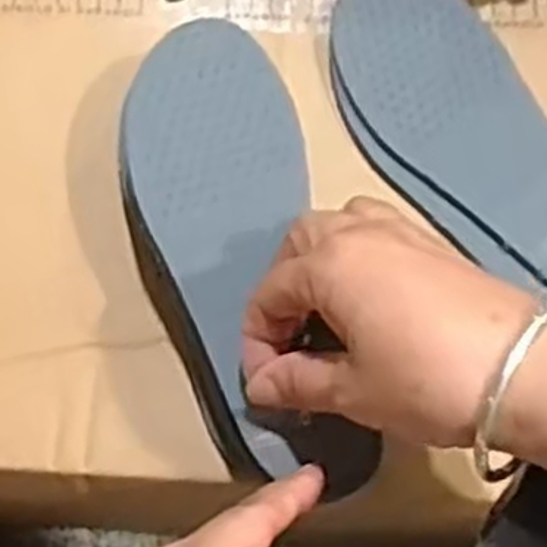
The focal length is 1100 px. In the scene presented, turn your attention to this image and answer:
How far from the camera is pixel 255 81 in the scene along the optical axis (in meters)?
0.45

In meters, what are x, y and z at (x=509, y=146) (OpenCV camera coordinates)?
(0.102, -0.055, 0.486)

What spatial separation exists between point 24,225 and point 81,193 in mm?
29

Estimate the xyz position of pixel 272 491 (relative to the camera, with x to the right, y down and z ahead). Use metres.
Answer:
(0.000, 0.075, 0.374)

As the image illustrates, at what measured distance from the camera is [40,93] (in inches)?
19.45

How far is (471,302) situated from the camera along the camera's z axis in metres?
0.33

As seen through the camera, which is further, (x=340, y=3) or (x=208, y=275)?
(x=340, y=3)

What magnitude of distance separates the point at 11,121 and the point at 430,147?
18.8 centimetres

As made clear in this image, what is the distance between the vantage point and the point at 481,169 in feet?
1.58

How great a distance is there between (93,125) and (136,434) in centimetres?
14.1

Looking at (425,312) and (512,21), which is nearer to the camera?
(425,312)

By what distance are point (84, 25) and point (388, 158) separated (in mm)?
154

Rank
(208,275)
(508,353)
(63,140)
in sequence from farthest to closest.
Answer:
(63,140), (208,275), (508,353)

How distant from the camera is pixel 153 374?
46.0 cm

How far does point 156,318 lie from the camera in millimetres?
467

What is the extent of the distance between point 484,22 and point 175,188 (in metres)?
0.17

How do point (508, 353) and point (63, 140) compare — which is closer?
point (508, 353)

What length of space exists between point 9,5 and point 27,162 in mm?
78

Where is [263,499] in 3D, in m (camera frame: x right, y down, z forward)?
(-0.003, 0.076, 0.368)

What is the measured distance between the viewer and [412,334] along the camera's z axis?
332 mm

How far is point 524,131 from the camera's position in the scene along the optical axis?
0.49 metres

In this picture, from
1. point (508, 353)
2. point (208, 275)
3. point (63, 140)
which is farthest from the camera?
point (63, 140)

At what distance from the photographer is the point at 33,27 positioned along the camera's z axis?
0.50 meters
